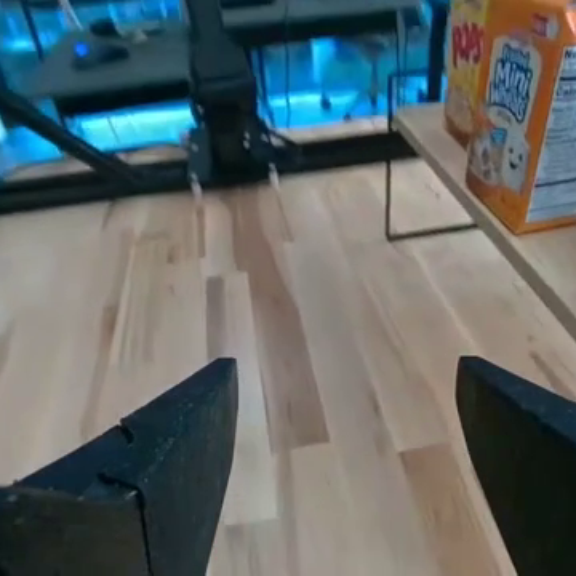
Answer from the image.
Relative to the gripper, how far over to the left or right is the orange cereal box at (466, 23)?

About 10.5 centimetres right.

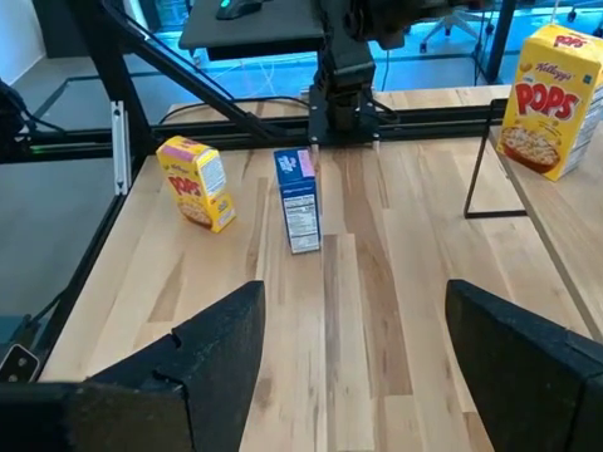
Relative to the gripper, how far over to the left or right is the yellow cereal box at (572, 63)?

About 19.6 centimetres right.

